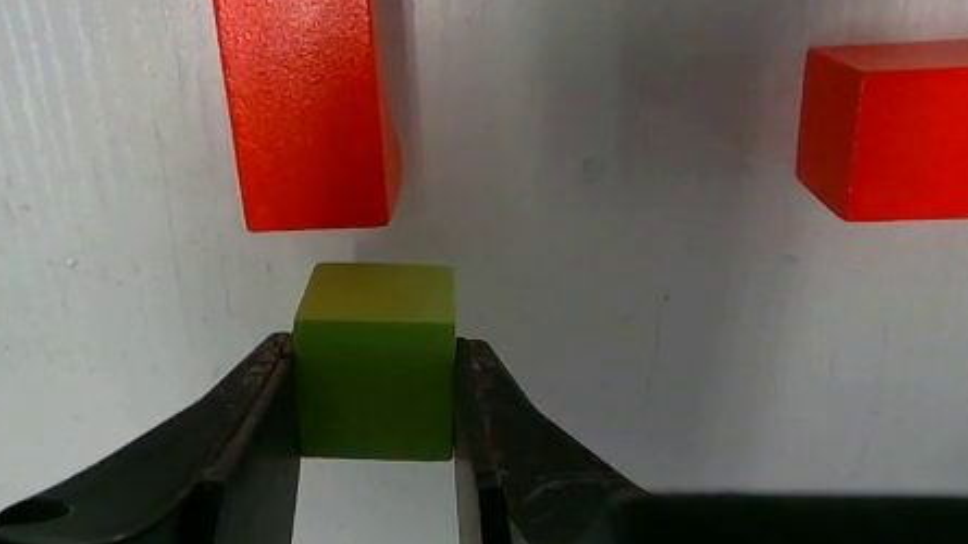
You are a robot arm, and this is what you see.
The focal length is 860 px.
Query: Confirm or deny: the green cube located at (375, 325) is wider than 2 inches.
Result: No.
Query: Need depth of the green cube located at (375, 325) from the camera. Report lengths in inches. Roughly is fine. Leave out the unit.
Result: 5
